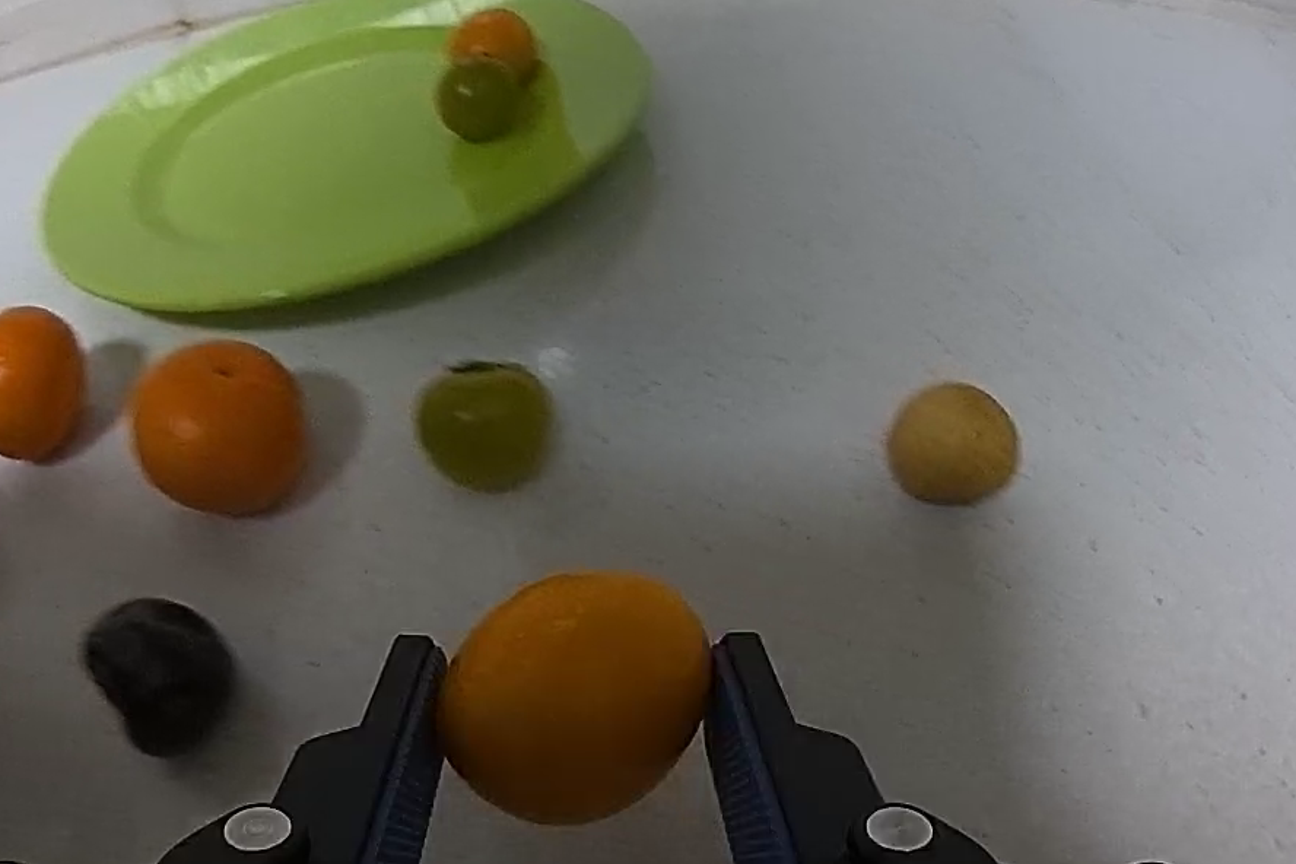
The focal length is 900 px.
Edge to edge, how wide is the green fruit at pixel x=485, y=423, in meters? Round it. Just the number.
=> 0.03
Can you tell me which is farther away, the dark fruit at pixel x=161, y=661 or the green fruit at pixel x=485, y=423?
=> green fruit
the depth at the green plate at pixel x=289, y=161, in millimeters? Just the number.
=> 296
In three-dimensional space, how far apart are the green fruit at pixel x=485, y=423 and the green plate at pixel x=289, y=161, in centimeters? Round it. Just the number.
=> 17
